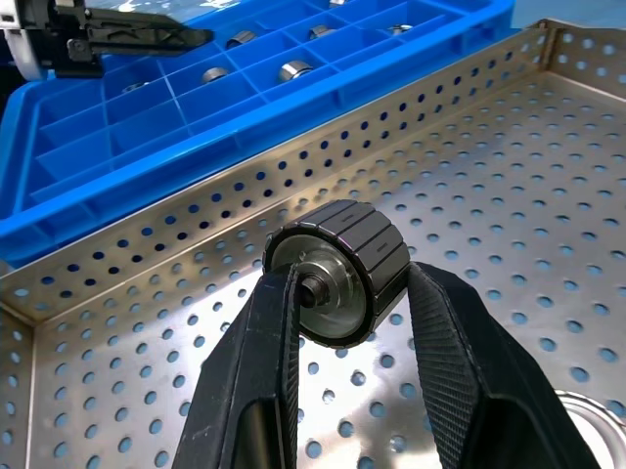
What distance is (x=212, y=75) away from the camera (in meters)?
0.328

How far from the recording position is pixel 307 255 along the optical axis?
104mm

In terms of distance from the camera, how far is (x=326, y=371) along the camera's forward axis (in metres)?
0.177

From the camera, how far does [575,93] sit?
26.8 cm

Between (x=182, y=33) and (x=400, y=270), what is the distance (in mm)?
284

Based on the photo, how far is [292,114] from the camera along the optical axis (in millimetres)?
236

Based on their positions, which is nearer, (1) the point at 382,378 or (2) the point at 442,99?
(1) the point at 382,378

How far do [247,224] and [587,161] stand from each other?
209mm

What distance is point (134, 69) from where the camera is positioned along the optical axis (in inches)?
14.65

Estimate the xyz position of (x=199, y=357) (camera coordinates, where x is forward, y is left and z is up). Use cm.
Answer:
(19.7, 5.5, -6.3)

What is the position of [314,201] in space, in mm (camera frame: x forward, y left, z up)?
(253, -5, 21)

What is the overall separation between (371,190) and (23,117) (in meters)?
0.290

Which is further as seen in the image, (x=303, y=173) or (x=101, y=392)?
(x=303, y=173)

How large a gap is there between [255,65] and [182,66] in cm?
10.3

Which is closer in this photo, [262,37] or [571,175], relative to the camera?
[571,175]

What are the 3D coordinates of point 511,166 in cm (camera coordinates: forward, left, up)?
(23.6, -12.5, 4.1)

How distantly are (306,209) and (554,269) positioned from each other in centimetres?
14.0

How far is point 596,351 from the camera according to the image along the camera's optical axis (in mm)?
157

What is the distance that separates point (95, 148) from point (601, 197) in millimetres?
343

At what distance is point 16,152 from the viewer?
275mm

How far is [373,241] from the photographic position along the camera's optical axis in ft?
0.329

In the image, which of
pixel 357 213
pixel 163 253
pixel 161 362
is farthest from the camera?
pixel 163 253

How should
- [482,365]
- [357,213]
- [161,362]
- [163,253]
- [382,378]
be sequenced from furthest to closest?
1. [163,253]
2. [161,362]
3. [382,378]
4. [357,213]
5. [482,365]
